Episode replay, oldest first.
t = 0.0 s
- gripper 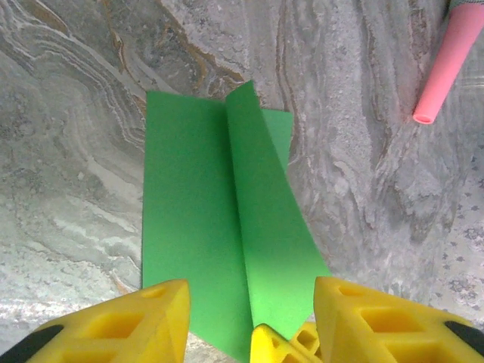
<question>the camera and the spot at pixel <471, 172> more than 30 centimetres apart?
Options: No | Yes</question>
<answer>Yes</answer>
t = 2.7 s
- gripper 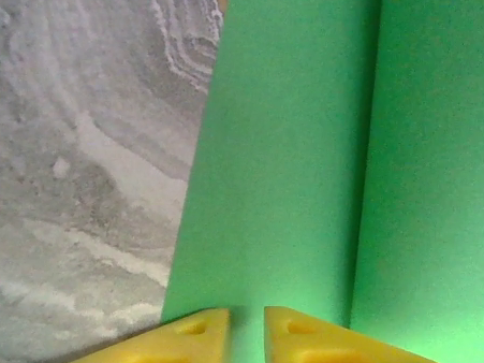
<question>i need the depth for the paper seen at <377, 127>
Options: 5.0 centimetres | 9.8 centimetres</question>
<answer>9.8 centimetres</answer>
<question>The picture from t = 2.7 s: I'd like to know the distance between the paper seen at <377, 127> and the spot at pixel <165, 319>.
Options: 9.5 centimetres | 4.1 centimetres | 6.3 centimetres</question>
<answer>6.3 centimetres</answer>
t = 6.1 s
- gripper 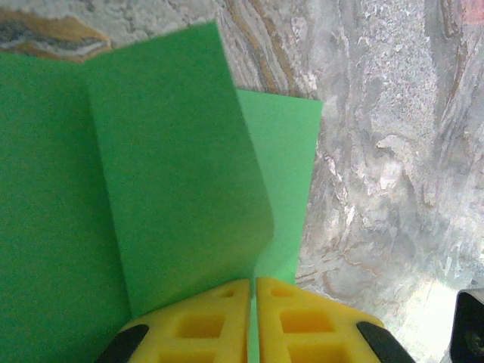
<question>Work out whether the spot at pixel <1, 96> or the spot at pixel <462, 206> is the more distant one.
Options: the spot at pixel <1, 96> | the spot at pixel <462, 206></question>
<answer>the spot at pixel <462, 206></answer>
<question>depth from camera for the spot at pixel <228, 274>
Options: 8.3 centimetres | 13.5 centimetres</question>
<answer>8.3 centimetres</answer>
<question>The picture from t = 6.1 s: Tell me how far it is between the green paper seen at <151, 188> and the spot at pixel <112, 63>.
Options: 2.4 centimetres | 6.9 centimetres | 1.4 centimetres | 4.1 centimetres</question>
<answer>2.4 centimetres</answer>
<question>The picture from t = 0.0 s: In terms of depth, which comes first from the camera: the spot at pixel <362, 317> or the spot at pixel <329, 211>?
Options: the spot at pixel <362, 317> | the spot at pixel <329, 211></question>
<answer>the spot at pixel <362, 317></answer>
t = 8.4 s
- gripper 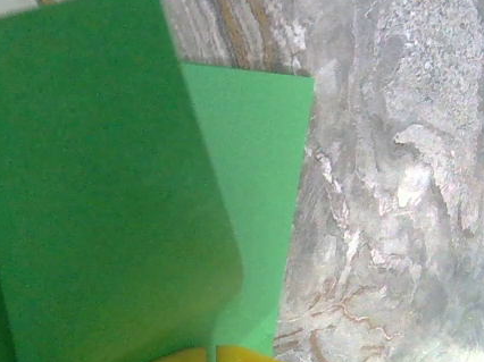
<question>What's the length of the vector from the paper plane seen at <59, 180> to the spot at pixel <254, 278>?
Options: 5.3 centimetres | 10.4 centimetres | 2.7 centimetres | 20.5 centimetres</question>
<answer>5.3 centimetres</answer>
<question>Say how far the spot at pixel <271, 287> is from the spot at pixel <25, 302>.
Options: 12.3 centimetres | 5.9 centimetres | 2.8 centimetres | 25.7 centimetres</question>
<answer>5.9 centimetres</answer>
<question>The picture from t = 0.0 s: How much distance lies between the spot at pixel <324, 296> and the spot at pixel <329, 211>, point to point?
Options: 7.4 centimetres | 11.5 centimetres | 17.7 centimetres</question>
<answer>17.7 centimetres</answer>
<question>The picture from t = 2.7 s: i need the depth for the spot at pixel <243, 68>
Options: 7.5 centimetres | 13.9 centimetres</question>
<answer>7.5 centimetres</answer>
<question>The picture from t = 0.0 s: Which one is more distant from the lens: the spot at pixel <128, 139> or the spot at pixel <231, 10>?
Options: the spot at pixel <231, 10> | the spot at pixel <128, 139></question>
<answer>the spot at pixel <231, 10></answer>
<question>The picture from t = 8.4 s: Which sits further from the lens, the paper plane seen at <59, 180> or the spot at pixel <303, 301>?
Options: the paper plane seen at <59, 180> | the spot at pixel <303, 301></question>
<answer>the spot at pixel <303, 301></answer>
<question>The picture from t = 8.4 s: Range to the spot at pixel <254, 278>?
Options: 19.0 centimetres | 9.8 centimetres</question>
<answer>9.8 centimetres</answer>
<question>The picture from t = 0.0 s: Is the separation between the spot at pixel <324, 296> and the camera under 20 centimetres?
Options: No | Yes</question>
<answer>Yes</answer>
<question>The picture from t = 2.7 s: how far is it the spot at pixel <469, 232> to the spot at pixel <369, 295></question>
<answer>3.3 centimetres</answer>
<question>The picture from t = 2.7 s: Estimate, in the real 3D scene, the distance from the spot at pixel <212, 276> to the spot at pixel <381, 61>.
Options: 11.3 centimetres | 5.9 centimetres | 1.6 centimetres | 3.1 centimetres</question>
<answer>5.9 centimetres</answer>
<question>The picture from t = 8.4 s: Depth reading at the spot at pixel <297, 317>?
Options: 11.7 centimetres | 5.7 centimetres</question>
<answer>11.7 centimetres</answer>
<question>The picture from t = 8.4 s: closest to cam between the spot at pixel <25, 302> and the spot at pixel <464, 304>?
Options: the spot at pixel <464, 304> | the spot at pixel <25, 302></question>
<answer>the spot at pixel <25, 302></answer>
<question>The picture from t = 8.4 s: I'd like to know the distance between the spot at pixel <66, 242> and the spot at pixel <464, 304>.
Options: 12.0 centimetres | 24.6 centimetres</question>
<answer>24.6 centimetres</answer>
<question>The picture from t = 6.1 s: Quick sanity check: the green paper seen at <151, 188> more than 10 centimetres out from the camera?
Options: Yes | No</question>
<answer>No</answer>
